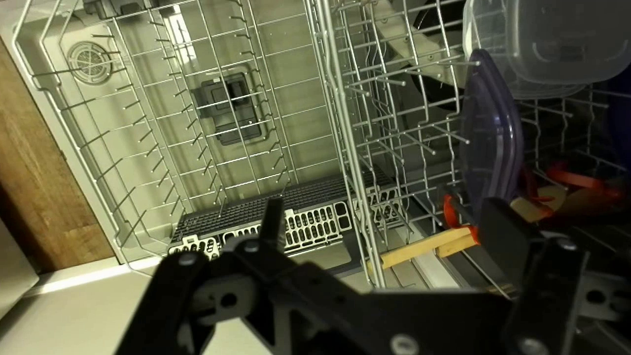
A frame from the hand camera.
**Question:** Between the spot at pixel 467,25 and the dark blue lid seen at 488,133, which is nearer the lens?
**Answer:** That's the dark blue lid seen at 488,133.

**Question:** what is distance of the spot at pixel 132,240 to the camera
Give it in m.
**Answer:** Approximately 0.866 metres.

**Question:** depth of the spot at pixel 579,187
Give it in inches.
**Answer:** 19.0 inches from the camera.

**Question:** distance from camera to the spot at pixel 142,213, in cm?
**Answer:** Maybe 82.5 centimetres.

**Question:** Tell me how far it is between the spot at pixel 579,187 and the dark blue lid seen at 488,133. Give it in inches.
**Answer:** Best guess: 9.2 inches.

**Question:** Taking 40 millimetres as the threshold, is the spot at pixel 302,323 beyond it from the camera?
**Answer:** Yes.

